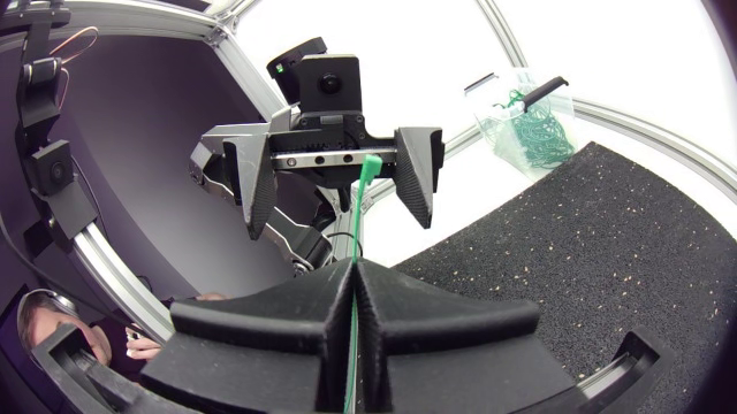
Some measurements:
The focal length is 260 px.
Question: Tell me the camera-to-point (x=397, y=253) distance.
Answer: 55.6cm

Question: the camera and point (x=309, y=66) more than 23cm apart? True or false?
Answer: false

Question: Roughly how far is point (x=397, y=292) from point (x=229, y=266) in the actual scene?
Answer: 172.2cm

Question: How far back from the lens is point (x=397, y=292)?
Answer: 6.1cm

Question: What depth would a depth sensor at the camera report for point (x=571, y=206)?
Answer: 32.1cm

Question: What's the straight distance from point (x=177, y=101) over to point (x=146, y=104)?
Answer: 34.3cm

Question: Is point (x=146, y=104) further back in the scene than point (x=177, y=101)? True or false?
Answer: false

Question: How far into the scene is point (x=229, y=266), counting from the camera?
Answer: 150.1cm

